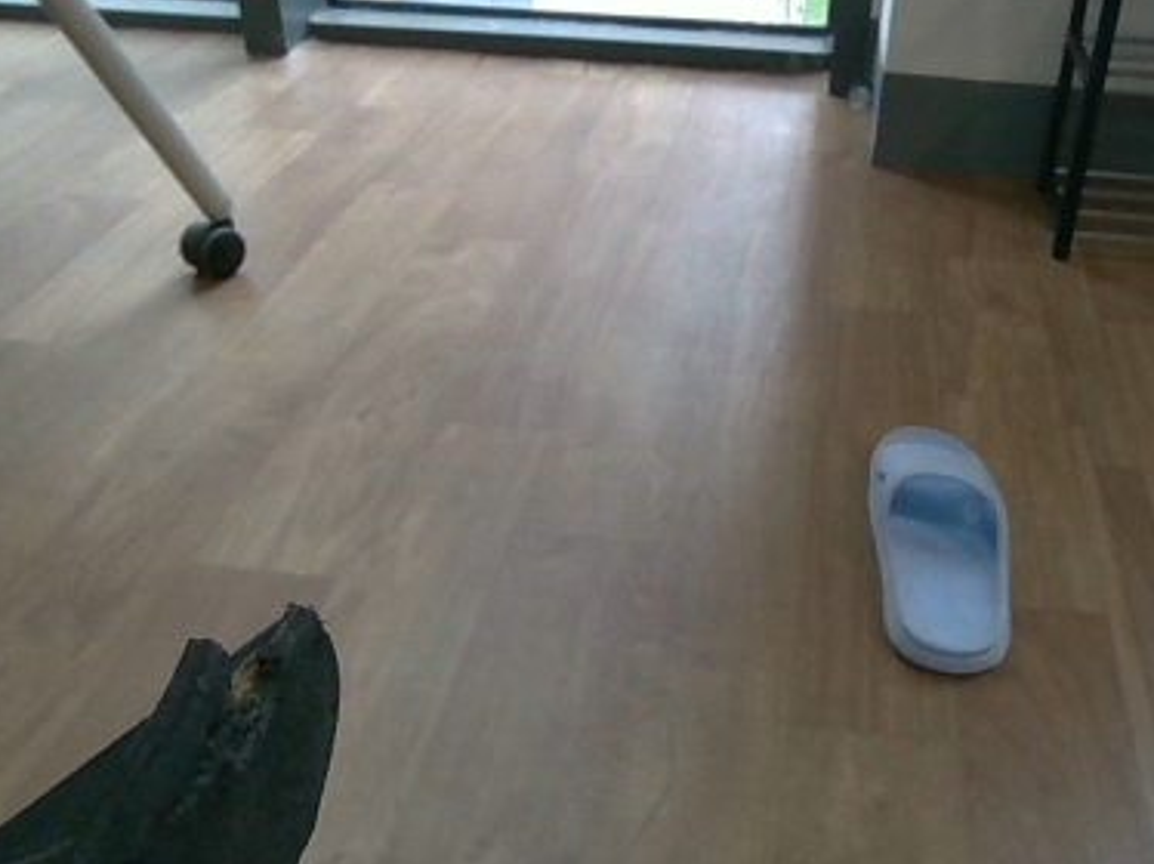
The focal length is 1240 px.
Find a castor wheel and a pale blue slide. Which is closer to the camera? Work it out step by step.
Castor wheel: at (211, 245), depth ≈ 121.2 cm
Pale blue slide: at (939, 516), depth ≈ 88.4 cm
Comparison: 88.4 < 121.2
Closer to the camera: pale blue slide
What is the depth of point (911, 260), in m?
1.305
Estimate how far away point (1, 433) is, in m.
0.992
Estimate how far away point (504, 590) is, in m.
0.846
